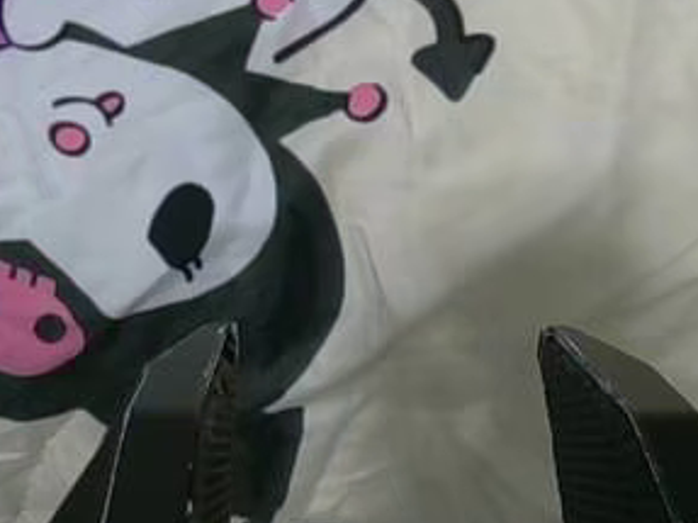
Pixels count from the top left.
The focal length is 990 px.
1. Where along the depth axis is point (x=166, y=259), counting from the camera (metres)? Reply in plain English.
Seen from the camera, point (x=166, y=259) lies at a depth of 0.256 m.
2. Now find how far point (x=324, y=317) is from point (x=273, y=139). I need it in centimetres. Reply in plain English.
Going straight from point (x=273, y=139) to point (x=324, y=317) covers 4.9 cm.
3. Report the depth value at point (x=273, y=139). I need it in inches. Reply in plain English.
The distance from the camera to point (x=273, y=139) is 10.0 in.
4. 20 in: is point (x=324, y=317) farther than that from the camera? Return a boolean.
false
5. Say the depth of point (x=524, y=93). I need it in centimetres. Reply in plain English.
From the lens, point (x=524, y=93) is about 25.2 cm away.
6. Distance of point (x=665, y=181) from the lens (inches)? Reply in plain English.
Point (x=665, y=181) is at a depth of 9.9 in.
